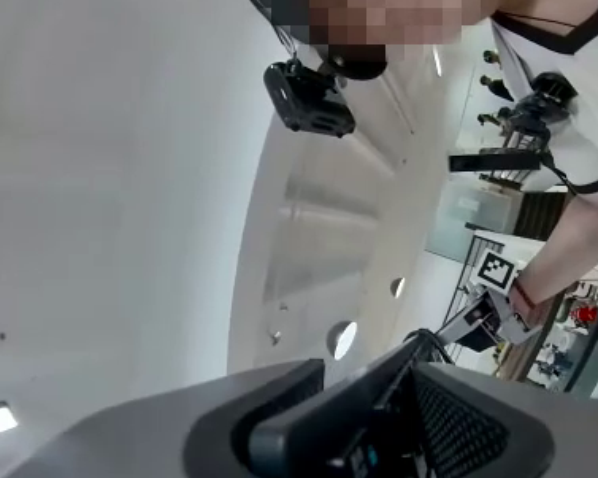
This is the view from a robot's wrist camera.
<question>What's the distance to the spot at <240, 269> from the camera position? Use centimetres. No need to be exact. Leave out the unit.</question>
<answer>120</answer>
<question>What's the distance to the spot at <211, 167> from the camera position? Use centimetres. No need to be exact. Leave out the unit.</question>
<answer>133</answer>
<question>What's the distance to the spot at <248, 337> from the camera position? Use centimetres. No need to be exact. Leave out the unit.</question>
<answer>135</answer>
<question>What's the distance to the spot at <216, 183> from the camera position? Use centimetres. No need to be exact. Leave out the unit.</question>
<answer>130</answer>
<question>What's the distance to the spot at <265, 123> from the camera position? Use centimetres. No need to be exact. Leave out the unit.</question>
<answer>108</answer>
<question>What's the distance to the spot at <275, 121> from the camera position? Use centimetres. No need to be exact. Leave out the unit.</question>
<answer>109</answer>
